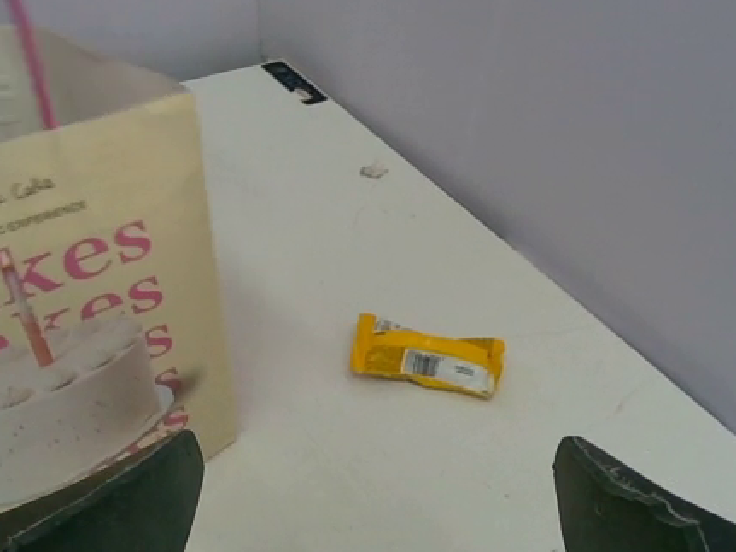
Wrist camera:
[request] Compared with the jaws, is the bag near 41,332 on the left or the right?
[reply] left
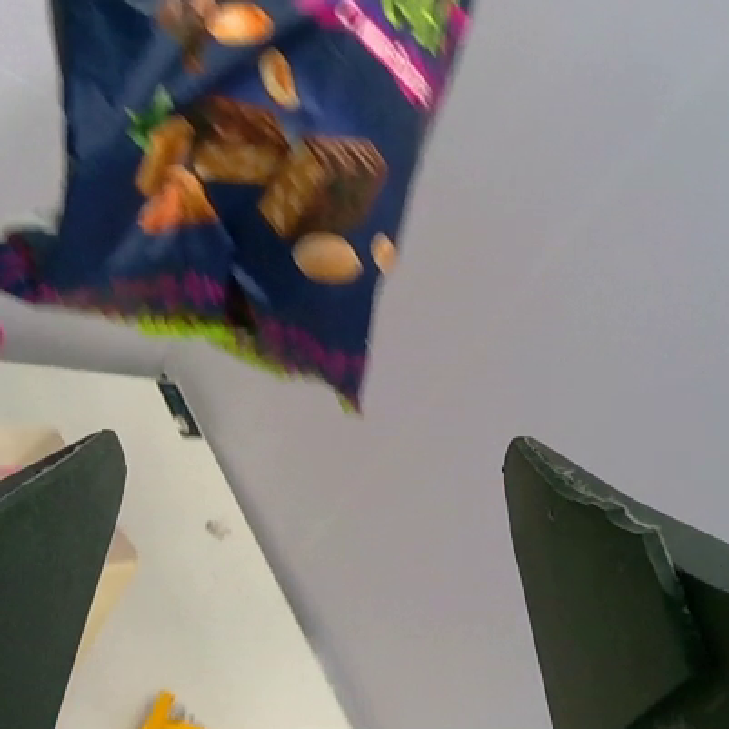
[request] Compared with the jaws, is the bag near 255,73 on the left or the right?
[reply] left
